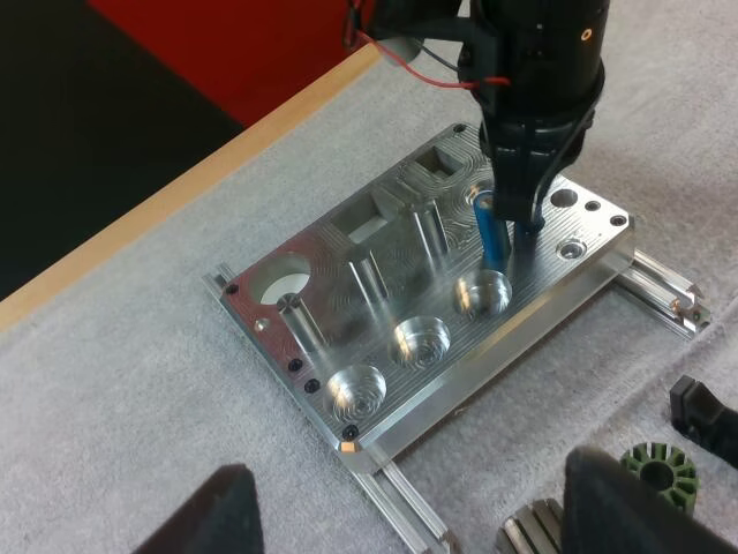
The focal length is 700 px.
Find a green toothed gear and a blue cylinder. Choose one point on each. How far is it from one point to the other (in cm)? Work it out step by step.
Green toothed gear: pixel (662, 466), depth: about 36.6 cm
Blue cylinder: pixel (492, 230), depth: about 43.6 cm
Difference in the image plane: about 14.9 cm
Depth difference = 43.6 - 36.6 = 7.0 cm
Straight-line distance = sqrt(difference in the image plane^2 + depth difference^2) = sqrt(14.9^2 + 7.0^2) = 16.5 cm
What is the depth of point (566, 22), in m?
0.304
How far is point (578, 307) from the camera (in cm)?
48.0
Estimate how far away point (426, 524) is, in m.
0.393
